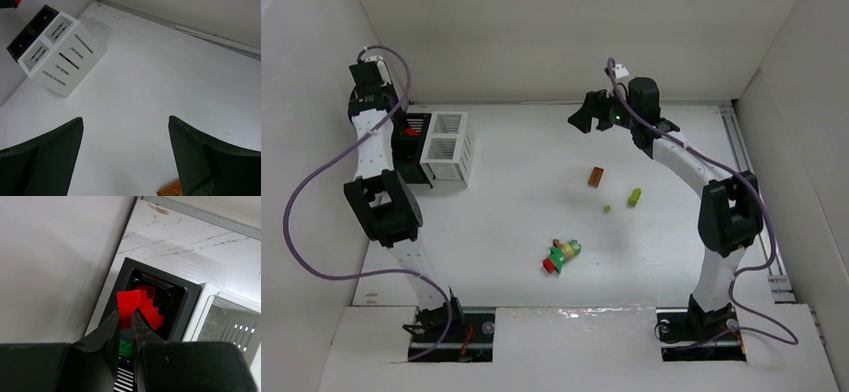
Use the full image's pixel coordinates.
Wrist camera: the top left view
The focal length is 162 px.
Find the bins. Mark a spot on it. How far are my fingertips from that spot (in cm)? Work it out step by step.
Where the fingertips would meet: pixel (125, 120), depth ≈ 14.9 cm
Bins: pixel (60, 61), depth ≈ 42.2 cm
Ahead = object depth − fingertip depth = 42.2 − 14.9 = 27.3 cm
Right of the fingertips ≈ -18.0 cm
Down from the fingertips ≈ -11.8 cm
Straight-line distance = √(ahead² + right² + down²) = √(27.3² + (-18.0)² + (-11.8)²) = 34.8 cm
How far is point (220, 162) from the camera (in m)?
0.063
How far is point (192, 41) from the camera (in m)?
0.399
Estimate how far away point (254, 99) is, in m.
0.302
